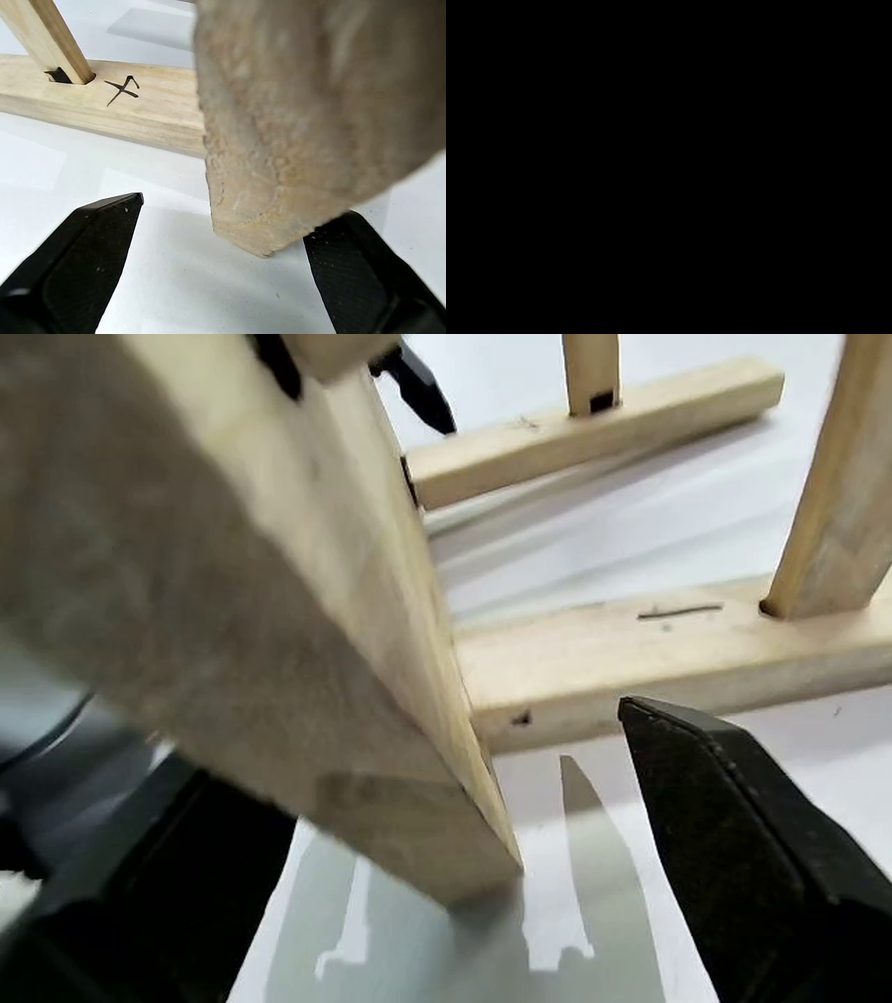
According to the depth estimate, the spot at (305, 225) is 0.070 m from the camera.
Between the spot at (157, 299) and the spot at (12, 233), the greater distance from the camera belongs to the spot at (12, 233).
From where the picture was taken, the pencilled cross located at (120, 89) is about 0.114 m away.
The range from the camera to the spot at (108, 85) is 0.115 m.
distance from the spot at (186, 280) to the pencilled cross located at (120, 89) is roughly 0.105 m
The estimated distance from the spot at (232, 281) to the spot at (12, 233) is 0.130 m.
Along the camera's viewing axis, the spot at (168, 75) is 0.114 m out.
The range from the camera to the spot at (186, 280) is 0.103 m.
